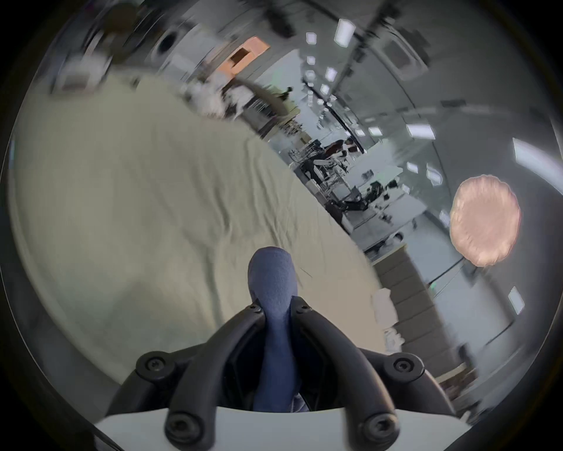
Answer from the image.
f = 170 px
Which one is closer up, the point at (392, 232) or the point at (324, 174)? Format: JSON -> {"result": "point at (392, 232)"}
Which one is closer up, the point at (291, 213) or the point at (167, 173)? Format: JSON -> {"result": "point at (167, 173)"}
Which one is closer up, the point at (377, 229) or the point at (382, 144)? Format: JSON -> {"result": "point at (377, 229)"}
